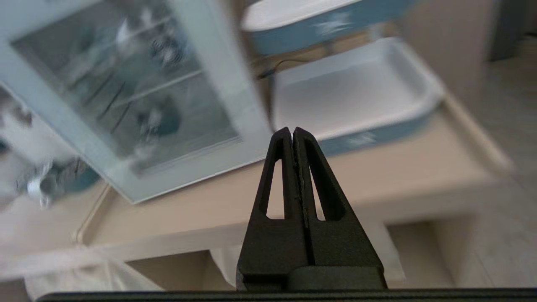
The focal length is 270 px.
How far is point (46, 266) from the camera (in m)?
0.70
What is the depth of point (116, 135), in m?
0.54
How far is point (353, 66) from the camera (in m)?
0.77
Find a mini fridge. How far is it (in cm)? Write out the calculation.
Pixel: (126, 68)
Edges: (20, 101), (261, 101)
Span in the image = 261 − 20 = 241 px
Actual span ≈ 40.7 cm
Depth = focal length × actual span / span in the image = 270 × 40.7 / 241 = 45.6 cm
